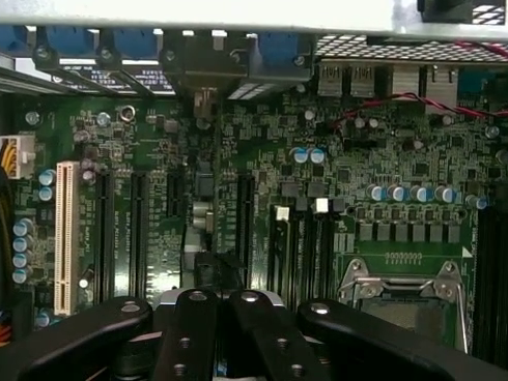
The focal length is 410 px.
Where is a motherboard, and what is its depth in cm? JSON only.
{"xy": [337, 199], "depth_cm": 22.0}
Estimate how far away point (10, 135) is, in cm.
23.8
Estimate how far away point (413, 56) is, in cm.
19.4
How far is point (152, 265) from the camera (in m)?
0.240
